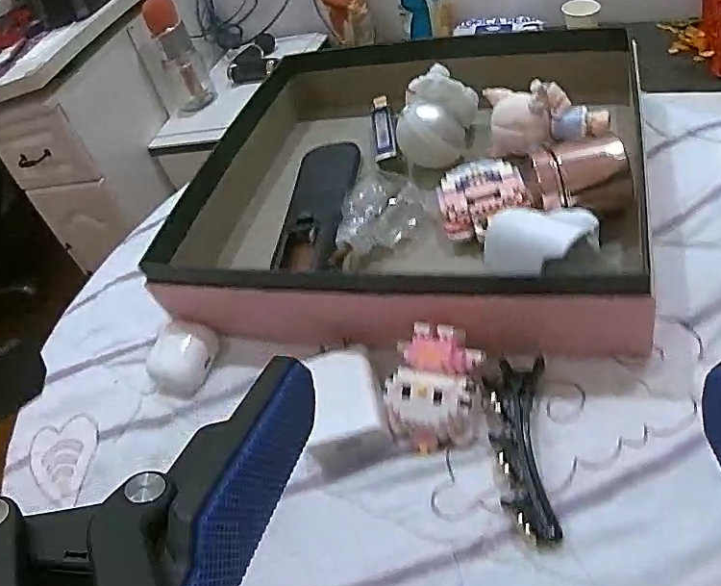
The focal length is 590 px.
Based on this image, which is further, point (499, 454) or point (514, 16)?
point (514, 16)

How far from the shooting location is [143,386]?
35.5cm

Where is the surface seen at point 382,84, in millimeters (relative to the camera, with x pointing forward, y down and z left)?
(454, -165, -13)

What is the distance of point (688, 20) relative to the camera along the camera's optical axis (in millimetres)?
987

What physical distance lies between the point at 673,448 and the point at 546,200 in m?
0.147

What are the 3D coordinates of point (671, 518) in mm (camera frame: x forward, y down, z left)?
(209, 98, -122)

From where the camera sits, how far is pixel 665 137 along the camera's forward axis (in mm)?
349

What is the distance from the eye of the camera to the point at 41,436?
353mm

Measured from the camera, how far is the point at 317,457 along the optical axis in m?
0.280

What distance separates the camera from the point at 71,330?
16.16 inches

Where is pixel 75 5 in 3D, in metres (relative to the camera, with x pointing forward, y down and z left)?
(1.027, -0.549, 0.628)

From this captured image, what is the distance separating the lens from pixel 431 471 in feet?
0.870

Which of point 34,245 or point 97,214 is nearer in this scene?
point 97,214

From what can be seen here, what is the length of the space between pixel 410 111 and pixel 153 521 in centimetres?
33.4

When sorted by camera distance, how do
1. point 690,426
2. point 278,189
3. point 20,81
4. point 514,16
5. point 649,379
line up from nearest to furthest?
point 690,426 < point 649,379 < point 278,189 < point 20,81 < point 514,16

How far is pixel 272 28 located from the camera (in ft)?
4.353

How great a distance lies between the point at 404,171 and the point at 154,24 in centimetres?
92.2

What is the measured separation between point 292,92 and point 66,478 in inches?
13.59

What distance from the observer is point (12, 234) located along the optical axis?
1803 mm

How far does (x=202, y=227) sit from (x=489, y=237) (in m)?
0.199

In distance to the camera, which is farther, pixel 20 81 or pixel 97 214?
pixel 97 214

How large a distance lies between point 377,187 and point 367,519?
0.218 meters

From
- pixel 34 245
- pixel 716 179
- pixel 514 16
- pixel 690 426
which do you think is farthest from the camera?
pixel 34 245
